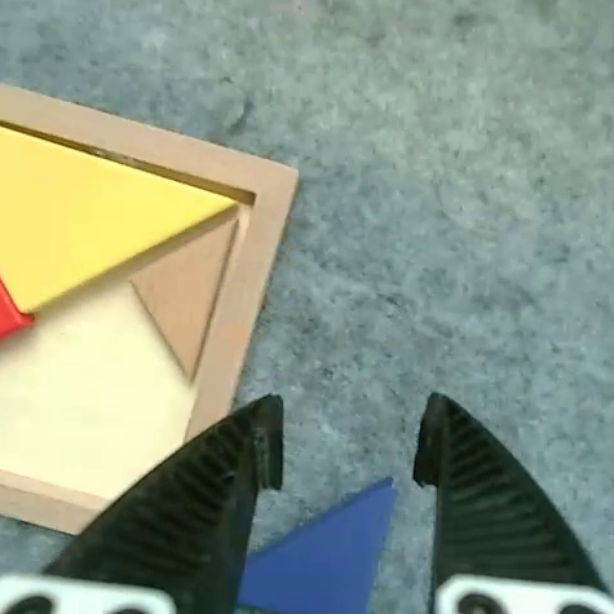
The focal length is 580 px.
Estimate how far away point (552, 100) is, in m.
0.168
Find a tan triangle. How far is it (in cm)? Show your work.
Location: (177, 287)
Edge pixels: (133, 276), (214, 299)
Apparent size = √((214 − 133)² + (299 − 276)²) = 84 px
Physical size ≈ 2.3 cm
Depth = focal length × physical size / apparent size = 580 × 2.3 / 84 = 15.9 cm
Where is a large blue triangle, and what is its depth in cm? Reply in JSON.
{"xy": [322, 569], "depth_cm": 16.7}
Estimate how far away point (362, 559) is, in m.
0.167
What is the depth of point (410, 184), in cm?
16.9
